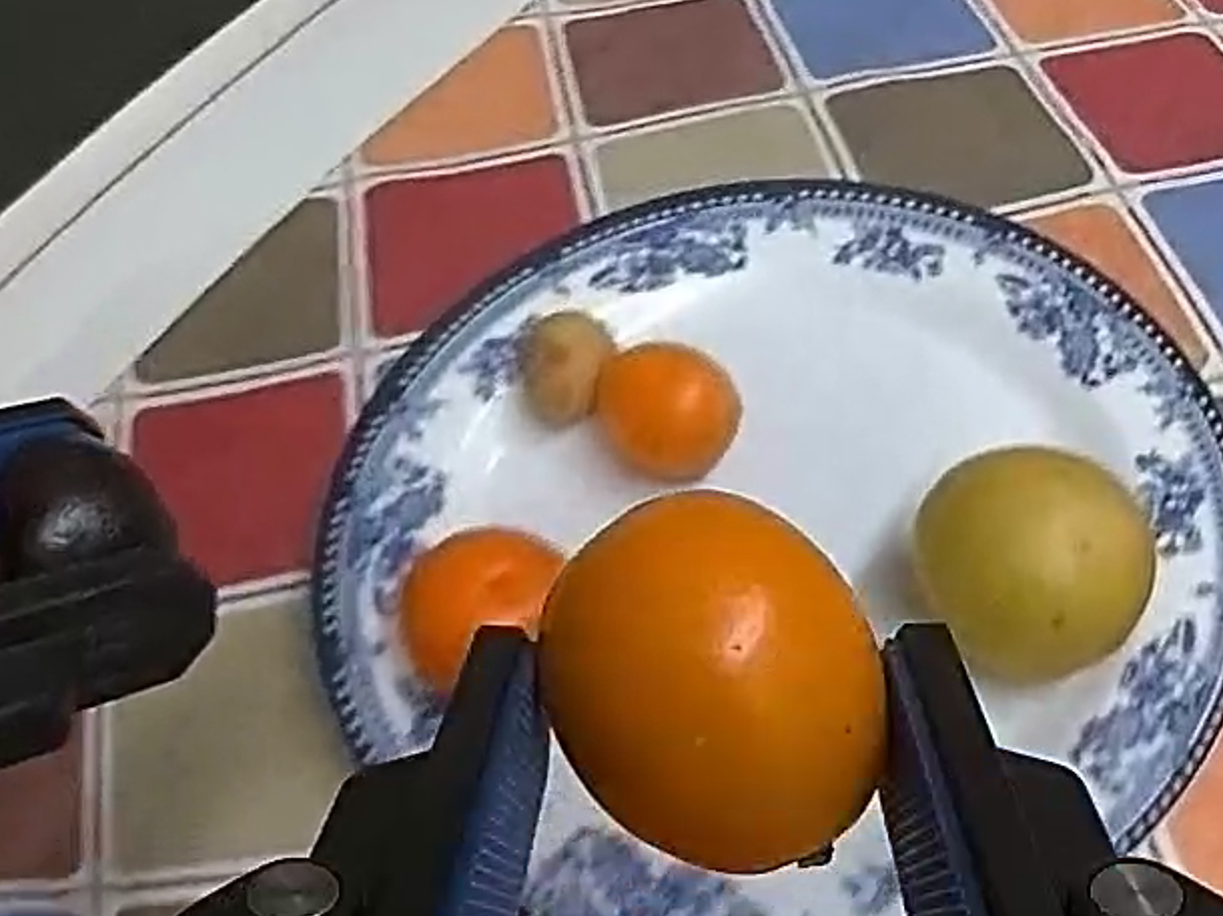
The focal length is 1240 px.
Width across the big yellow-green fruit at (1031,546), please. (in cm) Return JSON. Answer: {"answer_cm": 4.5}
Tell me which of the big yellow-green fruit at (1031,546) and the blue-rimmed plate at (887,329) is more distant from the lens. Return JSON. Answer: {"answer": "blue-rimmed plate"}
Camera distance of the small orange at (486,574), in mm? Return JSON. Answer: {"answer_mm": 245}
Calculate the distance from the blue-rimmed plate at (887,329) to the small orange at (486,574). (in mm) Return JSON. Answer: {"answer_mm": 129}
